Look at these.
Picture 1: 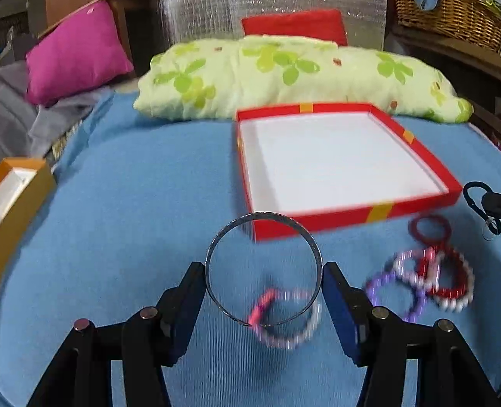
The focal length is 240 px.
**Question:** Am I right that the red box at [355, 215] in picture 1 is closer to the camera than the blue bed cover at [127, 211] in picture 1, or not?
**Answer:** Yes

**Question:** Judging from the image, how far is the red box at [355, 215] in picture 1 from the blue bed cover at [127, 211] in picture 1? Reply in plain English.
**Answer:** About 26.2 centimeters apart.

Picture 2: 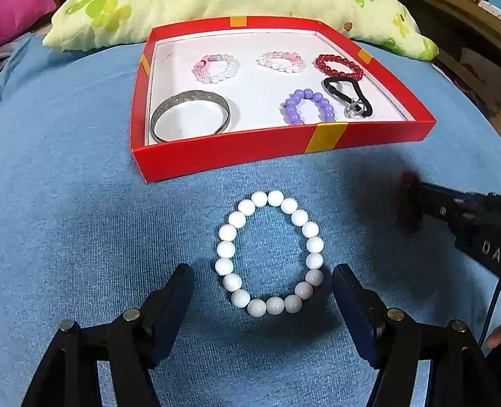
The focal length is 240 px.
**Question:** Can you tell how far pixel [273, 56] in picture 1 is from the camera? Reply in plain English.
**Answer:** Looks like 39.1 centimeters.

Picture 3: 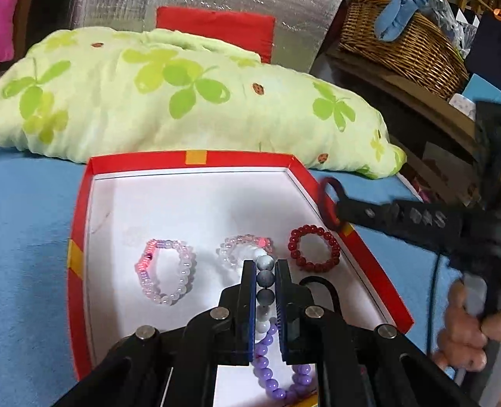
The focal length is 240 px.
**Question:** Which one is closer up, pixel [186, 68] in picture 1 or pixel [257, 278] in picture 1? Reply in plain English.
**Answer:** Should be pixel [257, 278] in picture 1.

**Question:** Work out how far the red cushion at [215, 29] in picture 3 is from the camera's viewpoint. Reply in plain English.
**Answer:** That's 61.0 centimeters.

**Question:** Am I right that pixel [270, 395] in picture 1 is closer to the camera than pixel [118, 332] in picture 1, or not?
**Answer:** No

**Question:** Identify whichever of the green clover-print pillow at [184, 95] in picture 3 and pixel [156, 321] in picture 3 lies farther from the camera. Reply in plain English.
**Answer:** The green clover-print pillow at [184, 95] in picture 3 sits farther back.

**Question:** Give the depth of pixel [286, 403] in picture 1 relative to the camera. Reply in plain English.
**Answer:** The depth is 12.1 centimeters.

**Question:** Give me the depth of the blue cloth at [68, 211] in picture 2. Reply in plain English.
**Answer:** 13.1 centimeters, roughly.

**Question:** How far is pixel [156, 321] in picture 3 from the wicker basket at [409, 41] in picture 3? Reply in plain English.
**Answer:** Looks like 79.5 centimeters.

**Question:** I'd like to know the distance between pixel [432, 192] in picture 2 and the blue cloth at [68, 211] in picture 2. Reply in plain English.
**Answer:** ~25.4 centimeters

